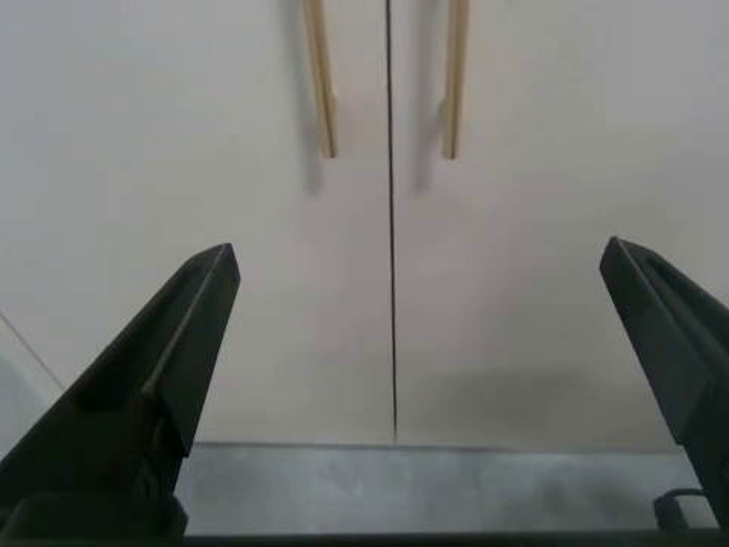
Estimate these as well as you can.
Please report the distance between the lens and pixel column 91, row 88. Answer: 334 millimeters.
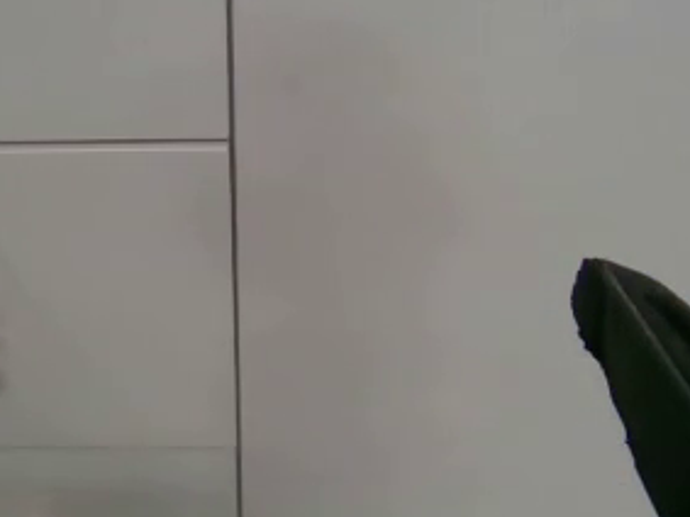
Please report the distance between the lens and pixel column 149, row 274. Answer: 375 millimeters.
